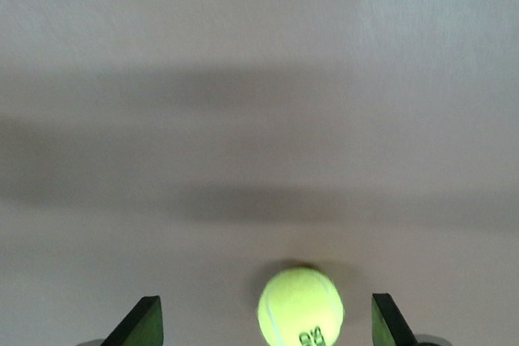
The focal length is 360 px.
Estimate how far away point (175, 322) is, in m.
0.337
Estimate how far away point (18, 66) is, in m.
0.275
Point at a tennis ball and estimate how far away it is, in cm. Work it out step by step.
Pixel: (300, 307)
Endpoints: (260, 326), (340, 300)
Size in pixels = sqrt((340 - 260)**2 + (326 - 300)**2) = 84 px
Real size ~ 6.4 cm
Distance from the camera = focal length * real size / size in pixels = 360 * 6.4 / 84 = 27.4 cm
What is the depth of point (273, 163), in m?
0.281
